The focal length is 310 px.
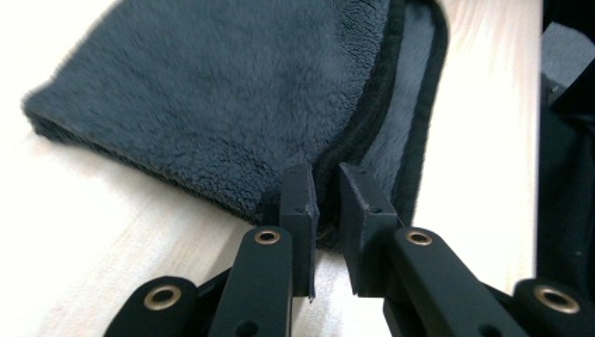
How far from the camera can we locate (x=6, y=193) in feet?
0.37

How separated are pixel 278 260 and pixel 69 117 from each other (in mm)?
92

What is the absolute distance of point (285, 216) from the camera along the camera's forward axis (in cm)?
7.6

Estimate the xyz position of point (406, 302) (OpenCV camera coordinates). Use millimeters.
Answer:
(24, 30, 67)

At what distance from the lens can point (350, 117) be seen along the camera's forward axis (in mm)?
144

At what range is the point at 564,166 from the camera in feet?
0.84

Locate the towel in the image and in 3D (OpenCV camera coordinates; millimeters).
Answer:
(232, 91), at (-29, -35, 137)

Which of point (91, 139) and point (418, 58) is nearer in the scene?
point (91, 139)

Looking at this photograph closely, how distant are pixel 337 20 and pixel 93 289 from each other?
17.5 centimetres

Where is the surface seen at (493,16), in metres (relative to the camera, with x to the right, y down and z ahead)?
(0.147, -0.115, 0.227)

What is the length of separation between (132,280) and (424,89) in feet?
0.57

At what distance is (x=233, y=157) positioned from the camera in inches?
4.47

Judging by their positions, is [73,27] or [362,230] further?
[73,27]

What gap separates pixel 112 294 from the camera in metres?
0.10

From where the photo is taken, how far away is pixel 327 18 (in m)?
0.18

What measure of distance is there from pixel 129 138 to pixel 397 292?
3.79 inches

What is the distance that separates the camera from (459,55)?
7.80 inches

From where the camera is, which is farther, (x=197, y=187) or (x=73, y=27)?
(x=73, y=27)
